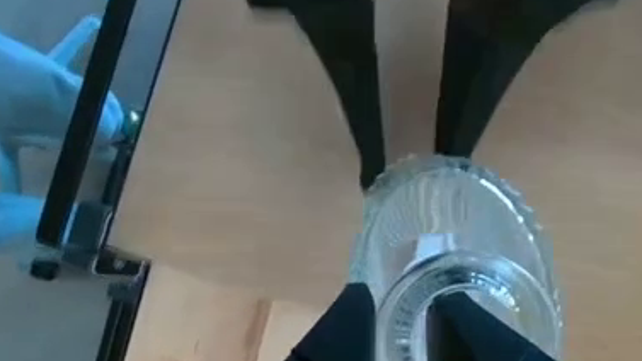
closer one? the surface at 264,28 / the surface at 348,67
Answer:
the surface at 348,67
Is the surface at 615,242 at less than 7 centimetres from the camera?
Answer:
nope
Which sits further from the lens, the surface at 603,343 or the surface at 167,191?
Answer:
the surface at 167,191
What's the depth of the surface at 26,0 in this frame? Give it in cm.
Answer:
157.5 centimetres
Can you estimate how far the surface at 264,28 is from the surface at 520,286? Give it in cm.
Answer:
15.9 centimetres
